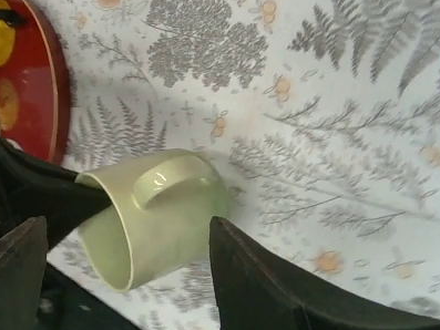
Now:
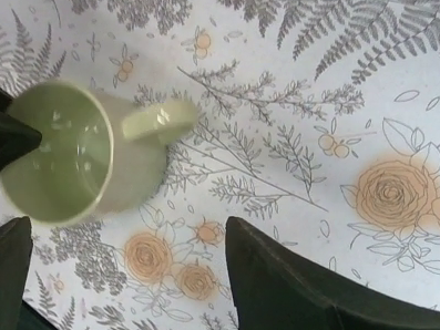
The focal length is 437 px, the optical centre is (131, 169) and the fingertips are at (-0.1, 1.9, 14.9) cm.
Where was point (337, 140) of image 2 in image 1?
[439, 150]
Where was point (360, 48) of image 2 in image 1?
[439, 57]
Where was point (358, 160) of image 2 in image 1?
out of view
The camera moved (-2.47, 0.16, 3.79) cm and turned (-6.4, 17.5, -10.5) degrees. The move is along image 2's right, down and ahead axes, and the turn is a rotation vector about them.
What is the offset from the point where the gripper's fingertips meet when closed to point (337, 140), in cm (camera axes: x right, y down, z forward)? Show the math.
Match in image 1: (439, 150)
Lens distortion: small
Corrected for the turn = (439, 150) rotated by (6.4, -17.5, 10.5) degrees = (274, 145)
Shift in x = 274 − 337 = -63 px
Pixels from centre = 274 − 131 = 143 px
Depth = (focal length × move right − pixels from centre × move ahead) ÷ shift = (437 × (-2.47) − 143 × 3.79) ÷ (-63) = (-1079.39 − 541.97) ÷ (-63) = -1621.36 ÷ (-63) = 25.7 cm
Right of the camera = (x − centre x) × depth ÷ focal length = (337 − 131) × 25.7 ÷ 437 = 12.1 cm
Down from the camera = (y − centre y) × depth ÷ focal length = (140 − 169) × 25.7 ÷ 437 = -1.7 cm
Offset = (right, down, depth) − fingertips = (12.1, -1.7, 25.7) − (-0.1, 1.9, 14.9) = (12.2, -3.6, 10.8) cm
Between the fingers? no
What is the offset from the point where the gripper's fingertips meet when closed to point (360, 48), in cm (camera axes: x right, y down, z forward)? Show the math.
Match in image 1: (439, 57)
Lens distortion: small
Corrected for the turn = (439, 57) rotated by (6.4, -17.5, 10.5) degrees = (292, 65)
Shift in x = 292 − 360 = -68 px
Pixels from centre = 292 − 131 = 161 px
Depth = (focal length × move right − pixels from centre × move ahead) ÷ shift = (437 × (-2.47) − 161 × 3.79) ÷ (-68) = (-1079.39 − 610.19) ÷ (-68) = -1689.58 ÷ (-68) = 24.8 cm
Right of the camera ≈ 13.1 cm
Down from the camera ≈ -7.0 cm
Offset = (right, down, depth) − fingertips = (13.1, -7.0, 24.8) − (-0.1, 1.9, 14.9) = (13.2, -8.9, 9.9) cm
Between the fingers? no
